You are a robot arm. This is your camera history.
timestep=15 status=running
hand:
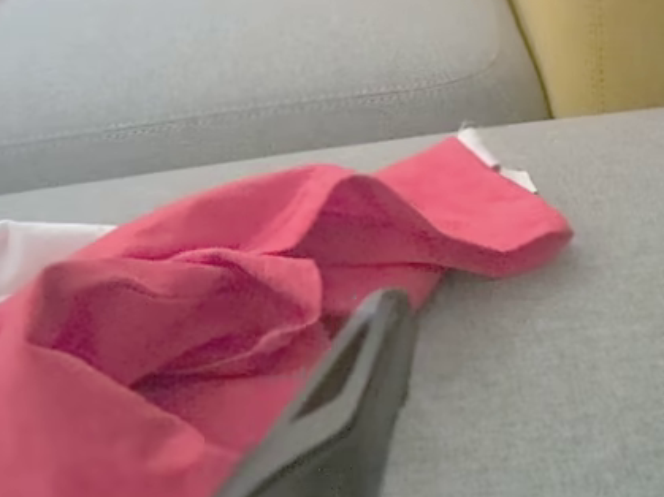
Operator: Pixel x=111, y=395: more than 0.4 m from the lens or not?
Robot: No
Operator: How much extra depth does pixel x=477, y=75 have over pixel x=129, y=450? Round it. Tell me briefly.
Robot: Pixel x=477, y=75 sits 0.42 m further back.
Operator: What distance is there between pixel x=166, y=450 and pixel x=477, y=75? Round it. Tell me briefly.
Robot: I get 0.49 m.
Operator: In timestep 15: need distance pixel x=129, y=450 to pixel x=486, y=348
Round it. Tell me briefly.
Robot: Looks like 0.12 m.
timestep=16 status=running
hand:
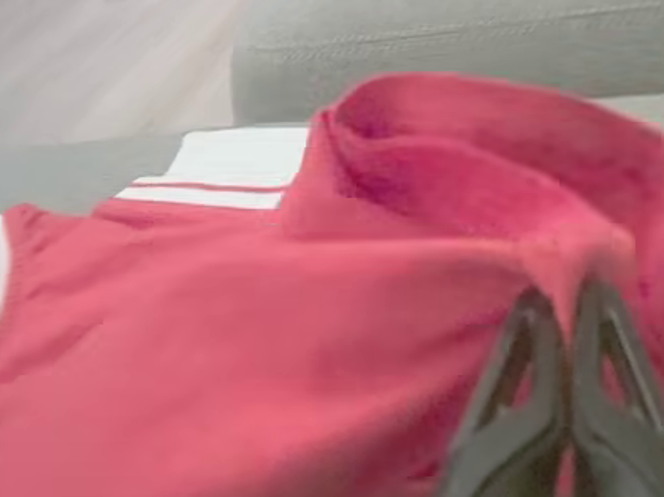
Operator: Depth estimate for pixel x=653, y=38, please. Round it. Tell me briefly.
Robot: It's about 0.43 m away.
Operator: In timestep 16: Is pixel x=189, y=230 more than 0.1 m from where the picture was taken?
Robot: Yes
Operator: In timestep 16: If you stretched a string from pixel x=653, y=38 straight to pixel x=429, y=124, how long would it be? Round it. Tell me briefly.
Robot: The distance is about 0.32 m.
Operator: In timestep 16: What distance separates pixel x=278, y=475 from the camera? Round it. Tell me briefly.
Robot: 0.15 m or so.
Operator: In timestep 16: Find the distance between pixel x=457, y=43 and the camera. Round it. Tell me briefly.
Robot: Around 0.49 m.
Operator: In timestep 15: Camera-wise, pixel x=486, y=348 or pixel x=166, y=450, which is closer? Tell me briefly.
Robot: Pixel x=166, y=450, it seems.
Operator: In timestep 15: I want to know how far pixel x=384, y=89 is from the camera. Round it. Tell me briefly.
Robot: The depth is 0.63 m.
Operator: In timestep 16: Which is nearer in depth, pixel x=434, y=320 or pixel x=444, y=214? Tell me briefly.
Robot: Pretty sure it's pixel x=434, y=320.
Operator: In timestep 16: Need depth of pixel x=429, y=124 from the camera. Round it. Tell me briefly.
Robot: Depth: 0.17 m.
